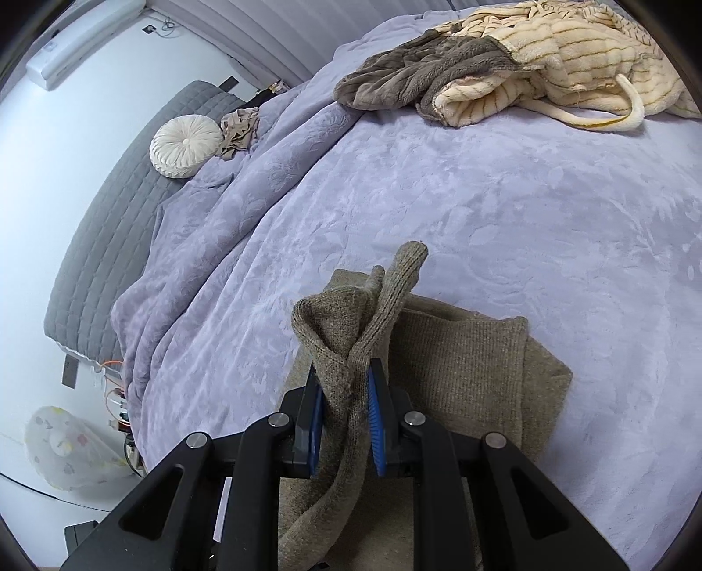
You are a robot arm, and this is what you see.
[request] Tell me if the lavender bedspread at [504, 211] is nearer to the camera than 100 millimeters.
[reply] No
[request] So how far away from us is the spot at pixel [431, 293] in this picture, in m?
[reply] Approx. 0.230 meters
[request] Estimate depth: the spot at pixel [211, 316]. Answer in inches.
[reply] Approx. 19.1 inches
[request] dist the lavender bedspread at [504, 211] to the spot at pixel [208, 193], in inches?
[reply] Approx. 39.2 inches
